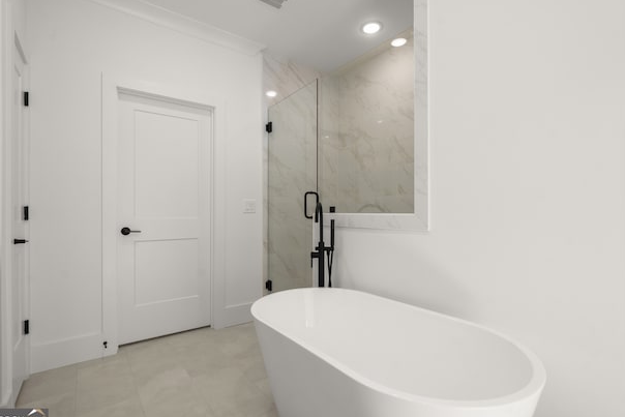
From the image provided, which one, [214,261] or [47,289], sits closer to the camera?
[47,289]

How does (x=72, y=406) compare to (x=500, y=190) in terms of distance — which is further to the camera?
(x=72, y=406)

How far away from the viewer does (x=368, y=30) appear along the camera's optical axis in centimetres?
277

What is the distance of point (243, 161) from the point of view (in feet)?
9.89

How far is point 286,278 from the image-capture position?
2.99 metres

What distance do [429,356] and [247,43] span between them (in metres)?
2.92

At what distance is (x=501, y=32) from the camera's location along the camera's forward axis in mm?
1367

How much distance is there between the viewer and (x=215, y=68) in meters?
2.86

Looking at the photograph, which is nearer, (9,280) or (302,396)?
(302,396)

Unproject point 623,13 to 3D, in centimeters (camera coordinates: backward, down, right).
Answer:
(-105, -64, 103)

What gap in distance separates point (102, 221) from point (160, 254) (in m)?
0.52

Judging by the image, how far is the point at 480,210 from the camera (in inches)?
56.2

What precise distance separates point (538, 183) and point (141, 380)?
2385 mm

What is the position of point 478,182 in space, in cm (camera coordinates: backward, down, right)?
(-143, -12, 75)

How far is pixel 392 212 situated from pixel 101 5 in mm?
2574

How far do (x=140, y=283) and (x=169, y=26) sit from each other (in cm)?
210

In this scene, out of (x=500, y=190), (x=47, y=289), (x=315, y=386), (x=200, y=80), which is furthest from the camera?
(x=200, y=80)

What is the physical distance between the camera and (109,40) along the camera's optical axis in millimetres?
2366

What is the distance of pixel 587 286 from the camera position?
1129 mm

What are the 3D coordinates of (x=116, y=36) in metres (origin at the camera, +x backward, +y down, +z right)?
(-2.40, -1.29, -1.47)

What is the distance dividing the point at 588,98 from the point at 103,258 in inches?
113

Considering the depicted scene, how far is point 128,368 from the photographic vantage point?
212 cm

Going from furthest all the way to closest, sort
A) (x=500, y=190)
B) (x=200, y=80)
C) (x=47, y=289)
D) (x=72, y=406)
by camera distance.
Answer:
(x=200, y=80) > (x=47, y=289) > (x=72, y=406) > (x=500, y=190)
